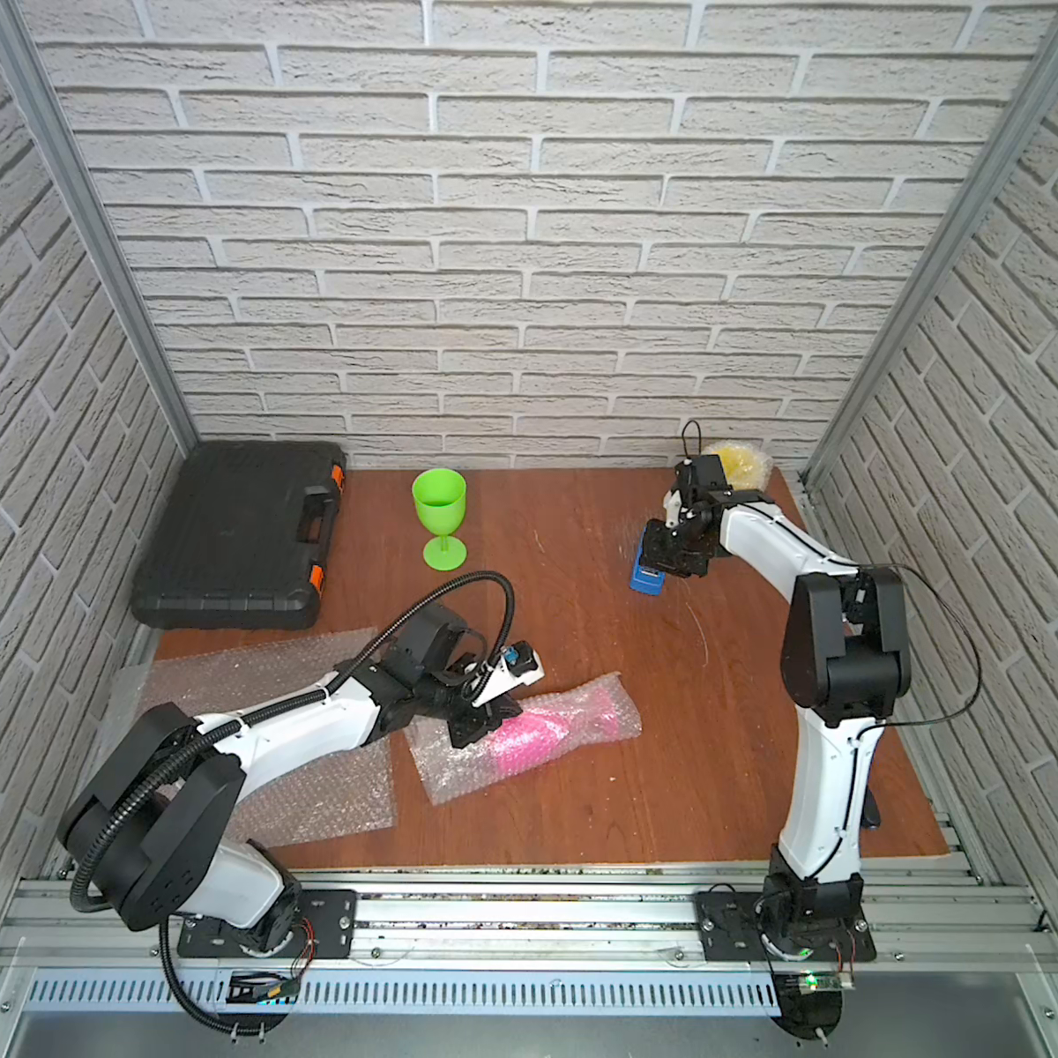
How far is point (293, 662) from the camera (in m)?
0.969
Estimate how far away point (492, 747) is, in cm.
81.3
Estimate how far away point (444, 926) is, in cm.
76.4
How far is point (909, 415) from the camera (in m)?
1.002
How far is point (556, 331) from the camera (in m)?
1.041
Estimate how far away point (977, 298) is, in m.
0.869
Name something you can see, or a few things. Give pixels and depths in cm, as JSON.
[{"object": "aluminium base rail", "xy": [622, 947], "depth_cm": 74.7}, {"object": "green plastic wine glass", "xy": [439, 493], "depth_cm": 100.9}, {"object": "black plastic tool case", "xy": [241, 534], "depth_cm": 103.3}]
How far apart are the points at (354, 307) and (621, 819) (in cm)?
84.4
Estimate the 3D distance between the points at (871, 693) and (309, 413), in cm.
96.1
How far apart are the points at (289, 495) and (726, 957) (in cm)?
89.6
